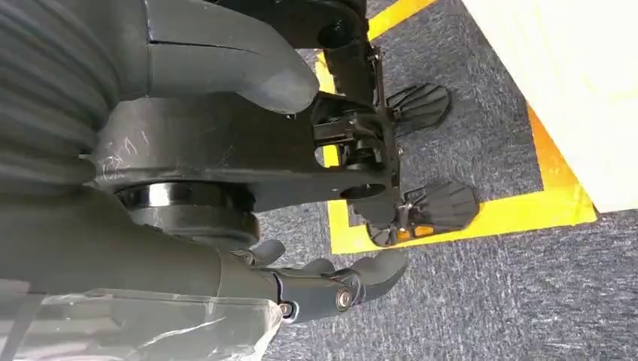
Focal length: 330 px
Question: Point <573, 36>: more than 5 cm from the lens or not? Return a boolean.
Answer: true

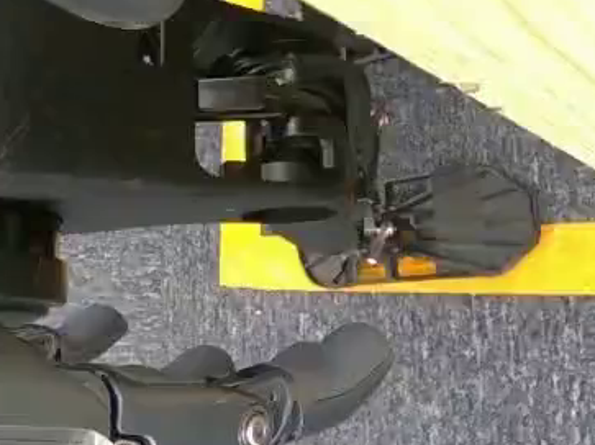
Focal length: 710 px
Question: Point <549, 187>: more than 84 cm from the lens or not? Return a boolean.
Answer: false

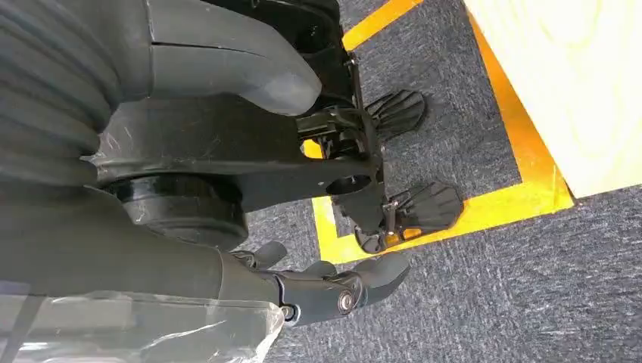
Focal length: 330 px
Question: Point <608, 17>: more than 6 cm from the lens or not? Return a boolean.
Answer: true

